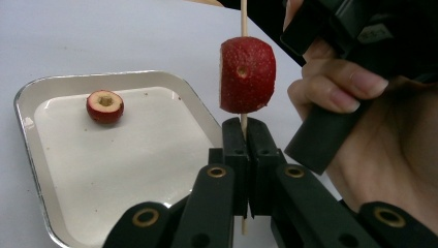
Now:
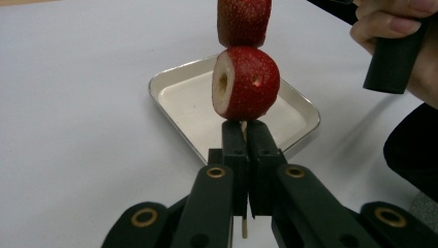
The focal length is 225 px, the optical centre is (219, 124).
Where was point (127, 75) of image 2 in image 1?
[7, 71]
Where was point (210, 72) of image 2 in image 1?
[129, 91]
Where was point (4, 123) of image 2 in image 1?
out of view
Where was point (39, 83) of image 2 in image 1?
out of view
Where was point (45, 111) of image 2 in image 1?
out of view
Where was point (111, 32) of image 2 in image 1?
[16, 13]
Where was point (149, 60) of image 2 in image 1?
[53, 59]
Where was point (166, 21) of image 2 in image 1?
[103, 20]
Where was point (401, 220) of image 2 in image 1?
on the gripper
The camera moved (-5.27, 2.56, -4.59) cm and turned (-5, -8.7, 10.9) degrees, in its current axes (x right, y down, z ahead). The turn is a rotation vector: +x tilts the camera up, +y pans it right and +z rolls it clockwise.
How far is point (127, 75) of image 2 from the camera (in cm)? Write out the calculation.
Same point in image 1: (7, 71)
Lens distortion: small
With the camera's turn undone = (7, 71) rotated by (5, 8.7, -10.9) degrees = (54, 92)
Parallax in x = 54 - 127 = -73 px
Pixels from centre = 54 - 219 = -165 px
Depth = (focal length * move right - pixels from centre * move ahead) / parallax = (225 * (-5.27) - (-165) * (-4.59)) / (-73) = (-1185.75 - 757.35) / (-73) = -1943.1 / (-73) = 26.6 cm
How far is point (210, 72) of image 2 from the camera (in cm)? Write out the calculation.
Same point in image 1: (129, 91)
Lens distortion: small
With the camera's turn undone = (129, 91) rotated by (5, 8.7, -10.9) degrees = (159, 87)
Parallax in x = 159 - 210 = -51 px
Pixels from centre = 159 - 219 = -60 px
Depth = (focal length * move right - pixels from centre * move ahead) / parallax = (225 * (-5.27) - (-60) * (-4.59)) / (-51) = (-1185.75 - 275.4) / (-51) = -1461.15 / (-51) = 28.7 cm
